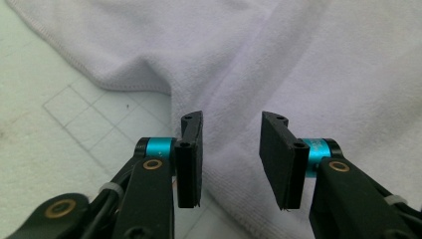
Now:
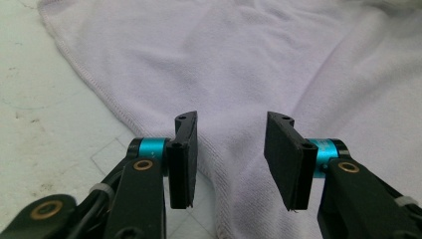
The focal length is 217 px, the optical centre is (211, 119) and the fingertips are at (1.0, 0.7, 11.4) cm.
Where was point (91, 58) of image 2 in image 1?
[39, 7]
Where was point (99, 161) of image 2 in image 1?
[51, 108]
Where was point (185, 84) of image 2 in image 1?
[140, 24]
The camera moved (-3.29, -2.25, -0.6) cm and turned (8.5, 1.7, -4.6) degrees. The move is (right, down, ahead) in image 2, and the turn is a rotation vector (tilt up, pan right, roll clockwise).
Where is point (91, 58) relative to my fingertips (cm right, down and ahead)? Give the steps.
Match in image 1: (39, 7)
Lens distortion: small
Without the rotation = (39, 7) rotated by (-8.5, -1.7, 4.6) degrees = (48, 30)
Parallax in x = 48 - 91 = -43 px
Pixels from centre = 48 - 211 = -163 px
Depth = (focal length · move right - pixels from centre · move ahead) / parallax = (217 · (-3.29) - (-163) · (-0.6)) / (-43) = (-713.93 - 97.8) / (-43) = -811.73 / (-43) = 18.9 cm
Right of the camera ≈ -10.6 cm
Down from the camera ≈ -5.4 cm
From the fingertips = (right, down, depth) - fingertips = (-10.6, -5.4, 18.9) - (1.0, 0.7, 11.4) = (-11.6, -6.1, 7.5) cm
Would the fingertips close on that exact spot? no
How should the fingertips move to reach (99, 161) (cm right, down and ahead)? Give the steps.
Match in image 1: (51, 108)
Lens distortion: small
Without the rotation = (51, 108) rotated by (-8.5, -1.7, 4.6) degrees = (41, 127)
Parallax in x = 41 - 99 = -58 px
Pixels from centre = 41 - 211 = -170 px
Depth = (focal length · move right - pixels from centre · move ahead) / parallax = (217 · (-3.29) - (-170) · (-0.6)) / (-58) = (-713.93 - 102) / (-58) = -815.93 / (-58) = 14.1 cm
Right of the camera = (x - centre x) · depth / focal length = (99 - 211) · 14.1 / 217 = -7.3 cm
Down from the camera = (y - centre y) · depth / focal length = (161 - 119) · 14.1 / 217 = 2.7 cm
From the fingertips = (right, down, depth) - fingertips = (-7.3, 2.7, 14.1) - (1.0, 0.7, 11.4) = (-8.3, 2.0, 2.7) cm
Would the fingertips close on that exact spot? no
